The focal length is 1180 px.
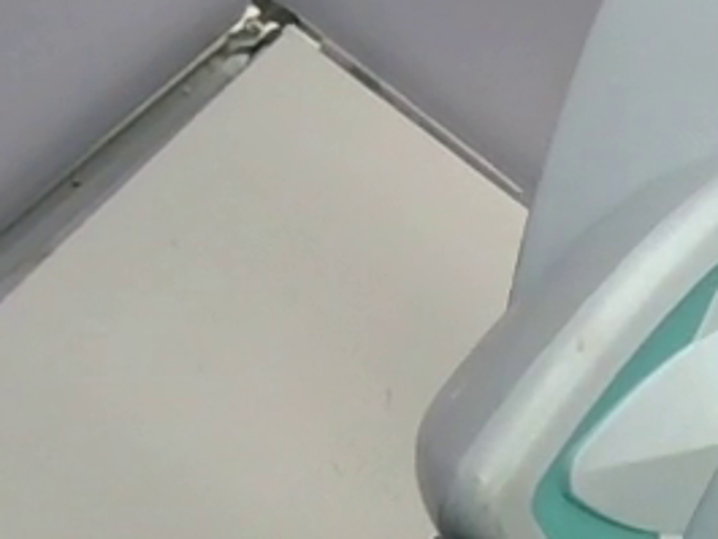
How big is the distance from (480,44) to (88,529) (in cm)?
37.9

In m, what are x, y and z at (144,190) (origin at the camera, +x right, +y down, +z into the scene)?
(-0.118, -0.043, 0.743)

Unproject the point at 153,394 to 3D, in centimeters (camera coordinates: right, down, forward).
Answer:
(-10.7, 6.9, 67.4)

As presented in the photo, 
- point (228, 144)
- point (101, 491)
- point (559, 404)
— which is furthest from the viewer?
point (228, 144)

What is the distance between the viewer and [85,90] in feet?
2.295

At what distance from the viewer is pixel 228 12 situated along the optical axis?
816 mm

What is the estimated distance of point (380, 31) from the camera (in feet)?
2.680

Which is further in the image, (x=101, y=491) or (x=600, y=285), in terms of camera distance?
(x=101, y=491)

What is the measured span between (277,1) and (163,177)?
6.79 inches

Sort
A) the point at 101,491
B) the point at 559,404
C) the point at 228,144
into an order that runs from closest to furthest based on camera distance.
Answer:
the point at 559,404
the point at 101,491
the point at 228,144

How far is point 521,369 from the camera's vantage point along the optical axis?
0.099 meters

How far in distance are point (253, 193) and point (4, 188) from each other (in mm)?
143

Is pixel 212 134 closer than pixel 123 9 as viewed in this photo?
No

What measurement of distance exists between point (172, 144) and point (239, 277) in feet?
0.314

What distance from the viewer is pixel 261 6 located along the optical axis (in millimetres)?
851

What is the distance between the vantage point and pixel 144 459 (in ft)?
2.144

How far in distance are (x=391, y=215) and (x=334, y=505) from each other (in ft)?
0.687

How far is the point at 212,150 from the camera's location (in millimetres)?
775

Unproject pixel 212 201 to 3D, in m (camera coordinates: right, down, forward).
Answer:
(-0.082, -0.038, 0.754)

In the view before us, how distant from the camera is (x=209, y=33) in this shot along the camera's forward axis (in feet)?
2.673

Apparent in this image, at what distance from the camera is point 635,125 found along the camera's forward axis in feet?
0.363

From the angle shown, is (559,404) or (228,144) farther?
(228,144)
